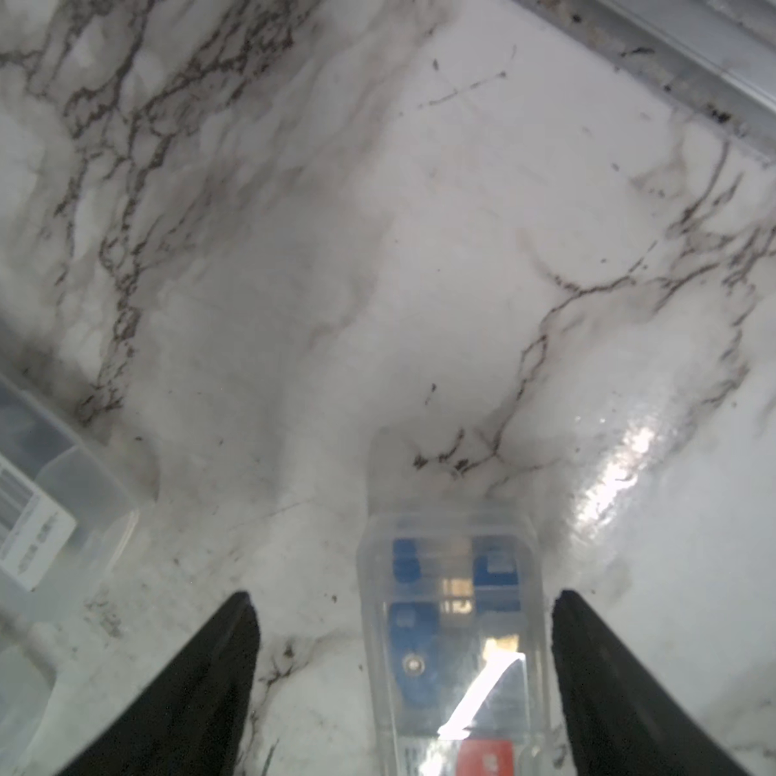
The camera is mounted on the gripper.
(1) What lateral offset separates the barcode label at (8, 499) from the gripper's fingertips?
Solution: 3.9 inches left.
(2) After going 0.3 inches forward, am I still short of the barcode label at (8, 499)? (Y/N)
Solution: Y.
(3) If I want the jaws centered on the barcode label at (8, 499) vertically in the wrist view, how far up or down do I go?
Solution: 0.6 inches up.
